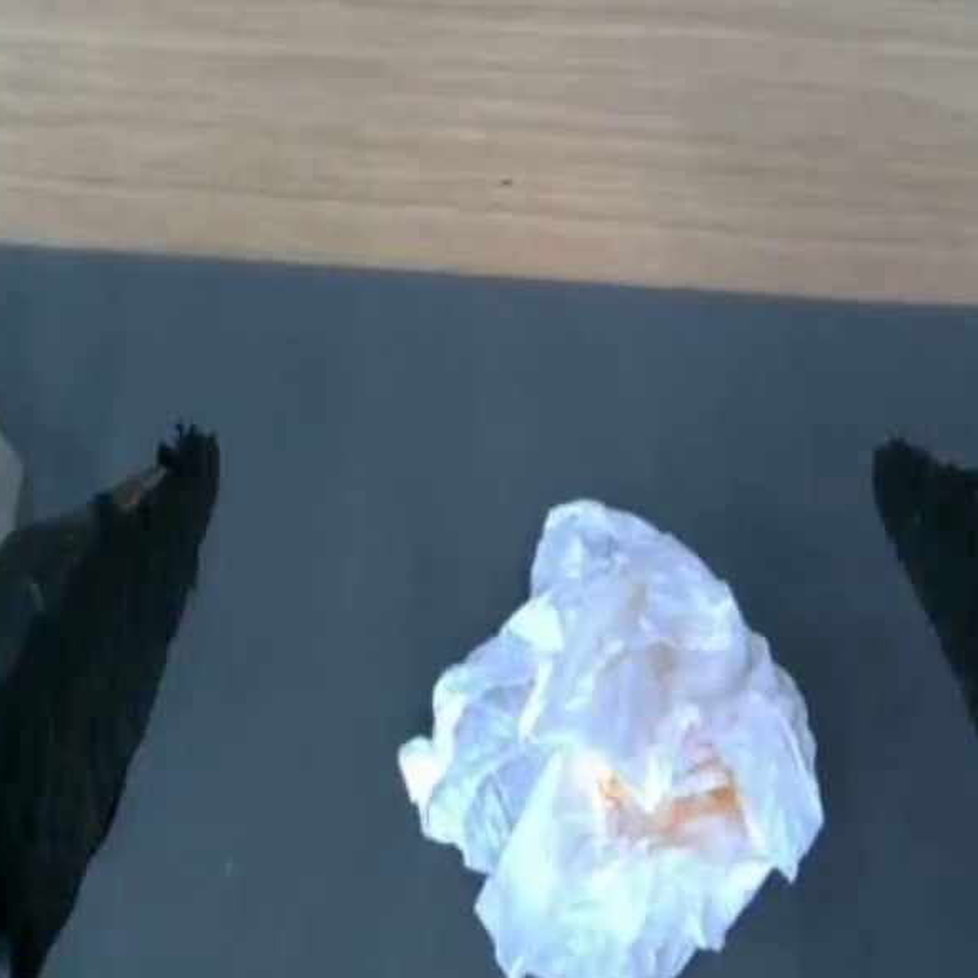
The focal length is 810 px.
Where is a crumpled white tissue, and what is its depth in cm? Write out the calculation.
Position in the image: (619, 772)
Opposite edges: (457, 851), (765, 642)
Apparent span = √((765 - 457)² + (851 - 642)²) = 372 px
Real span ≈ 7.9 cm
Distance = focal length × real span / apparent span = 810 × 7.9 / 372 = 17.2 cm
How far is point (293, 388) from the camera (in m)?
0.215
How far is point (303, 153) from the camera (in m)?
0.250
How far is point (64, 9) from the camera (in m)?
0.261
